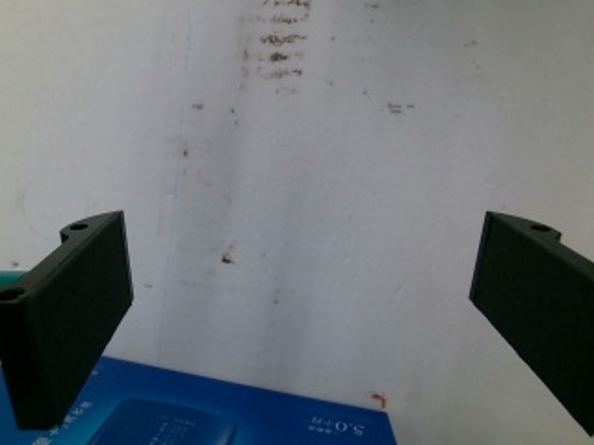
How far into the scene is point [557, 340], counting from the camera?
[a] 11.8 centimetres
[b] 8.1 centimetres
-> b
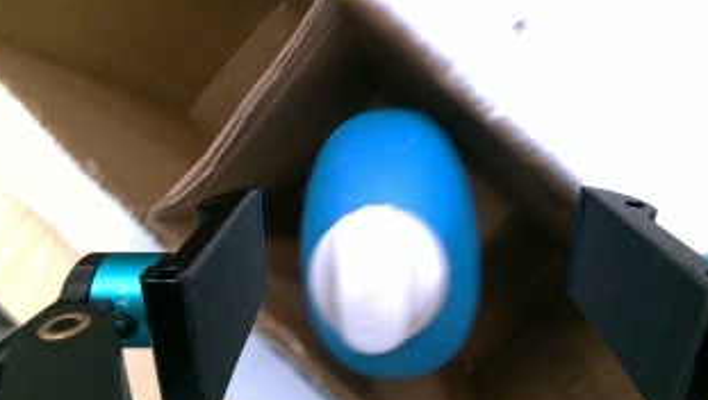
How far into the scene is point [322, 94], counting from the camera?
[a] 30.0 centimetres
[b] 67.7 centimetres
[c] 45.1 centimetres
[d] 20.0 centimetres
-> d
